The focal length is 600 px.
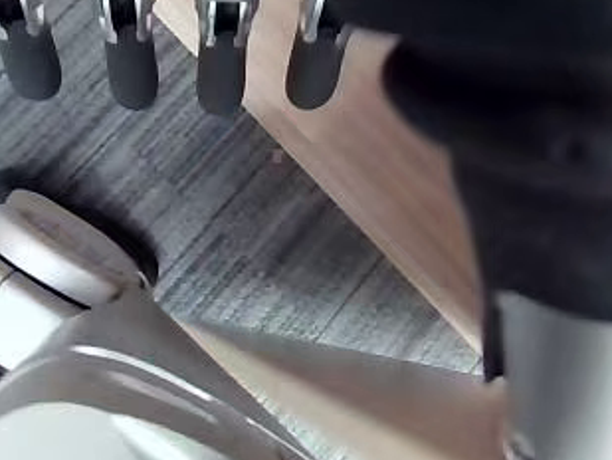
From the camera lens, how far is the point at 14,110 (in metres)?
0.55

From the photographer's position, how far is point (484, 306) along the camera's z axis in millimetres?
73

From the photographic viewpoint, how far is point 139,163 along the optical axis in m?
0.60

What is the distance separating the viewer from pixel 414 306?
0.73 meters

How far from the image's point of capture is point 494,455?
0.14m

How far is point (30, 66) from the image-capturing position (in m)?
0.15

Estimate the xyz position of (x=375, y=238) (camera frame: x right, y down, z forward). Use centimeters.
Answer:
(7.5, 0.9, 70.1)

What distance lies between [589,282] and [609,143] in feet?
0.05

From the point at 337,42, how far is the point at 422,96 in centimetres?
8.8

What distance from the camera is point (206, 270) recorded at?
63.0 cm

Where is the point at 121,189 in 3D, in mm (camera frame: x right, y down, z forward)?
(-187, -42, 592)

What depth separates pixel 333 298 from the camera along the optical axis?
69.0 centimetres

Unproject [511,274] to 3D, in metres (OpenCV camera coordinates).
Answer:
(0.020, 0.004, 0.066)

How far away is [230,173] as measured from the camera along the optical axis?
2.100 feet
